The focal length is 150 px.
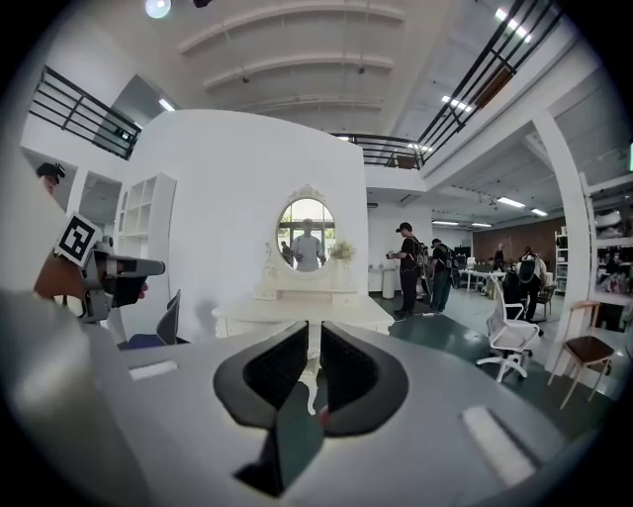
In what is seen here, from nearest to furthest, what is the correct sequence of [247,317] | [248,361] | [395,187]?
[248,361], [247,317], [395,187]

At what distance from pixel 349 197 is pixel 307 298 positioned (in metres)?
0.924

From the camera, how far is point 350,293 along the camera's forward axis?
1.050 meters

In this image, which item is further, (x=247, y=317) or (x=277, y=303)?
(x=277, y=303)

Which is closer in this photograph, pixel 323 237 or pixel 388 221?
pixel 323 237

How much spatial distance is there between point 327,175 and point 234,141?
3.294 feet

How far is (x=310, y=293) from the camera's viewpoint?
115.4 centimetres

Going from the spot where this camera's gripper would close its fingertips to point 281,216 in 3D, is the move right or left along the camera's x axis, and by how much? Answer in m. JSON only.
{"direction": "left", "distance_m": 0.276}

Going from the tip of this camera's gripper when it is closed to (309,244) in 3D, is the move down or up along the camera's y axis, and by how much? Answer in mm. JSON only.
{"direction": "up", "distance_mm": 97}

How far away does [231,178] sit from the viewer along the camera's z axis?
1219mm

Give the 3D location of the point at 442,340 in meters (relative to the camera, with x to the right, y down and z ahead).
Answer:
(1.928, 1.367, 1.634)

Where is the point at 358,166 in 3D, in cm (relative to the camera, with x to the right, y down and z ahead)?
(40.8, -76.1, 125.3)

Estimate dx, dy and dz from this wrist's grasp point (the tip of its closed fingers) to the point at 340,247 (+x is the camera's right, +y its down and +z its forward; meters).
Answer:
(0.205, -0.070, 1.005)

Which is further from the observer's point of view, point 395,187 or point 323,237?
point 395,187

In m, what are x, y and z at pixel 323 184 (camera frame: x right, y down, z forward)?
(0.083, -0.560, 1.236)

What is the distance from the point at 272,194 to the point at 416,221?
4.491 metres

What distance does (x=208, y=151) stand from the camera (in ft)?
3.859

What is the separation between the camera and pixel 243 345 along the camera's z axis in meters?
0.071

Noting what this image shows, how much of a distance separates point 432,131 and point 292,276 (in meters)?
4.235

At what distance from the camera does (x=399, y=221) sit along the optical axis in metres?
4.062

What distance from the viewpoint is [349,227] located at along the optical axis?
48.46 inches

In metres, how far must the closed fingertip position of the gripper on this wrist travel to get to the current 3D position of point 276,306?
1.002

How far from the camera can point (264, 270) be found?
1.228m

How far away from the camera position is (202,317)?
1.217m

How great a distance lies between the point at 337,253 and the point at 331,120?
4466mm

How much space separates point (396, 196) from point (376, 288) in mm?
2631

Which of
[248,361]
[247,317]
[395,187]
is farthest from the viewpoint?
[395,187]
